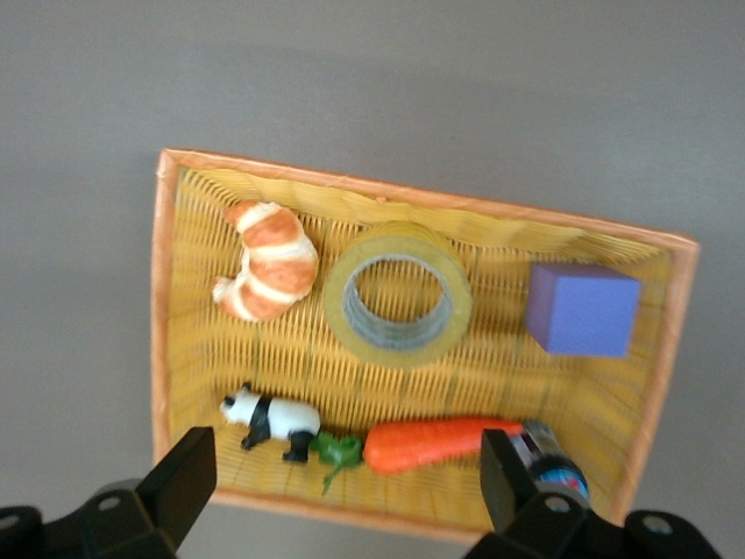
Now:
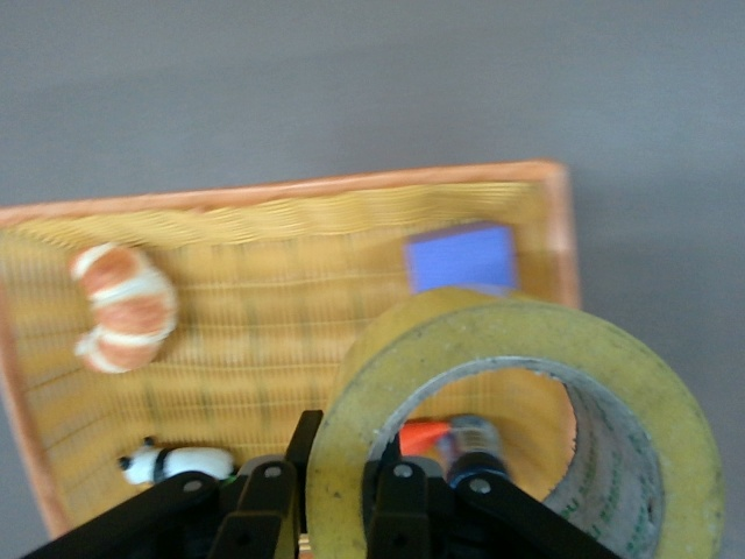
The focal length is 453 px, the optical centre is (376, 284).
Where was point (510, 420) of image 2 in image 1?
[570, 434]
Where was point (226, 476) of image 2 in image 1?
[317, 433]
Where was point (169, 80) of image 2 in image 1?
[360, 70]
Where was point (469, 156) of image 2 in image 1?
[600, 207]
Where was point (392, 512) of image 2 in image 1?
on the gripper
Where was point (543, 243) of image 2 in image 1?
[663, 300]
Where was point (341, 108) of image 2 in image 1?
[506, 138]
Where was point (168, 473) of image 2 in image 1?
[271, 420]
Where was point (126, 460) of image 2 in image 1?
[229, 399]
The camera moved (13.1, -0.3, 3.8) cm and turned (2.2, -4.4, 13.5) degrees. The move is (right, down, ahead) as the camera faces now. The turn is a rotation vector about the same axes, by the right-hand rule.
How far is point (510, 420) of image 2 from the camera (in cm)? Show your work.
In image 1: (570, 434)
Lens distortion: small
With the camera's turn undone = (570, 434) rotated by (-2.2, 4.4, -13.5) degrees = (649, 403)
Disparity in x = 649 - 510 = 139 px
Pixels from centre = 649 - 376 = 273 px
Depth = (focal length * move right - pixels from centre * move ahead) / disparity = (453 * 13.1 - 273 * 3.8) / 139 = (5934.3 - 1037.4) / 139 = 4896.9 / 139 = 35.2 cm
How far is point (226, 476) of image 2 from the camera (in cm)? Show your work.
In image 1: (317, 433)
Lens distortion: small
With the camera's turn undone = (317, 433) rotated by (-2.2, 4.4, -13.5) degrees = (390, 457)
Disparity in x = 390 - 226 = 164 px
Pixels from centre = 390 - 376 = 14 px
Depth = (focal length * move right - pixels from centre * move ahead) / disparity = (453 * 13.1 - 14 * 3.8) / 164 = (5934.3 - 53.2) / 164 = 5881.1 / 164 = 35.9 cm
